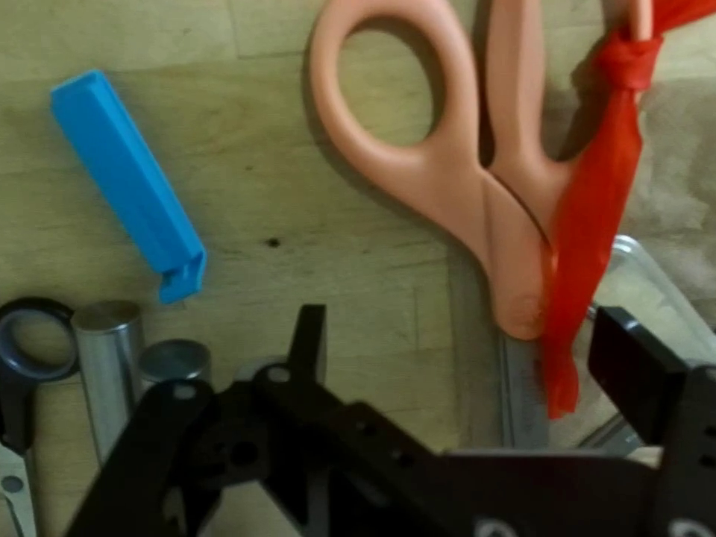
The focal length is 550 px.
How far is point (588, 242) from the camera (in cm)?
14.7
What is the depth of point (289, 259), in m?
0.164
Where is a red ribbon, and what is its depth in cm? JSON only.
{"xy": [593, 195], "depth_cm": 14.3}
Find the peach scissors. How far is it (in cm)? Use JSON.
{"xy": [463, 202], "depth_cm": 15.0}
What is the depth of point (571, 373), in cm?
17.0
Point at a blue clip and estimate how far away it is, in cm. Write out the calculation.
Pixel: (127, 187)
Edge pixels: (70, 79), (195, 292)
Span in the image = √((195 - 70)² + (292 - 79)²) = 247 px
Real span ≈ 6.2 cm
Depth = focal length · real span / span in the image = 550 · 6.2 / 247 = 13.8 cm
